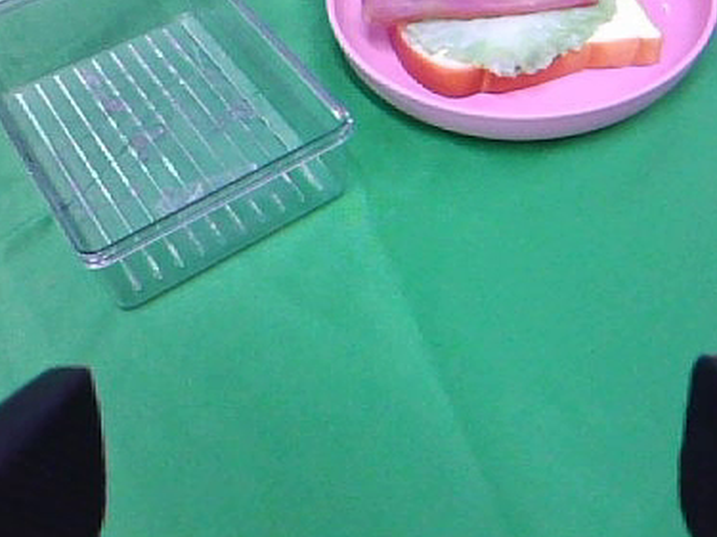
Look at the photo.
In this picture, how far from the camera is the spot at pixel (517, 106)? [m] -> The camera is 0.483 metres from the spot at pixel (517, 106).
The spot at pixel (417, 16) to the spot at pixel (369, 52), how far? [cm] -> I'd say 3.3 centimetres.
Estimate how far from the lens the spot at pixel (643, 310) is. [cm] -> Close to 41.4 centimetres.
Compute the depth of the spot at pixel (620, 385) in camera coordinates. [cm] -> Maybe 39.5 centimetres.
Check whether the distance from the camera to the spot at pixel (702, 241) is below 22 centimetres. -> No.
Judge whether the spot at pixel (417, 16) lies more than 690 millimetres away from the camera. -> No.
